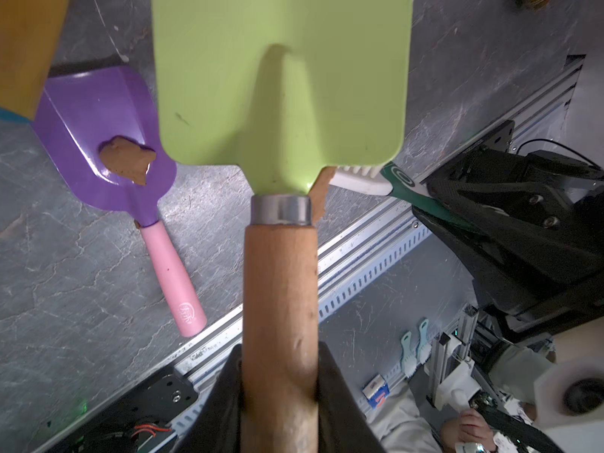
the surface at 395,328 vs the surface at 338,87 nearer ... surface at 338,87
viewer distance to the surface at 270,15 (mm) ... 62
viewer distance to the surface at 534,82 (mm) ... 443
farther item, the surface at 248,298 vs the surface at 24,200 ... surface at 24,200
